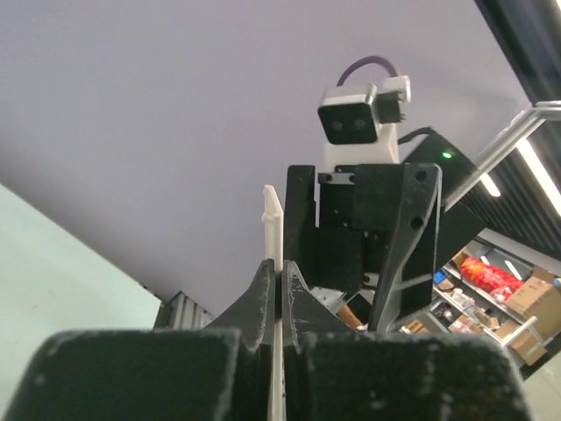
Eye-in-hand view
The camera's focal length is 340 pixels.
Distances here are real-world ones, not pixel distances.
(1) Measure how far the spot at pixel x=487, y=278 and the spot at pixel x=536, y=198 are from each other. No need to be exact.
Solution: The spot at pixel x=487, y=278 and the spot at pixel x=536, y=198 are 43 inches apart.
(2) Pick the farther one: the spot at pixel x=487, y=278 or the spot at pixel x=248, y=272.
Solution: Comparing the spot at pixel x=248, y=272 and the spot at pixel x=487, y=278, the more distant object is the spot at pixel x=487, y=278.
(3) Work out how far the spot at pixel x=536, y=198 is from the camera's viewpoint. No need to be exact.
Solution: The distance between the camera and the spot at pixel x=536, y=198 comes out to 139 inches.
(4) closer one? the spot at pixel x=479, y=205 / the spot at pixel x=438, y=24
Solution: Between the spot at pixel x=479, y=205 and the spot at pixel x=438, y=24, the one that comes first in depth is the spot at pixel x=438, y=24.
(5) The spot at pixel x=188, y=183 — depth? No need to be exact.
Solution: The photo places the spot at pixel x=188, y=183 at a depth of 28 inches.
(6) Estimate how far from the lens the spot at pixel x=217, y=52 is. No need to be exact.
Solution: The spot at pixel x=217, y=52 lies at roughly 26 inches from the camera.
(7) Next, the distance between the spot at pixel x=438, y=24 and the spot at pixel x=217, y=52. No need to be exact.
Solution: The distance from the spot at pixel x=438, y=24 to the spot at pixel x=217, y=52 is 19 inches.
